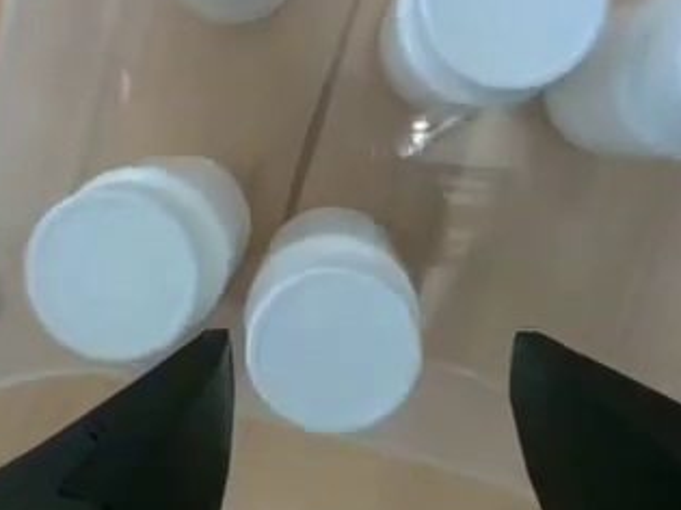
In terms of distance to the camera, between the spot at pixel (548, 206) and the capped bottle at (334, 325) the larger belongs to the spot at pixel (548, 206).
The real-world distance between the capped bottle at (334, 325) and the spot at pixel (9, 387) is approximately 0.146m.
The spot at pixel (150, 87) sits 0.218m from the camera.
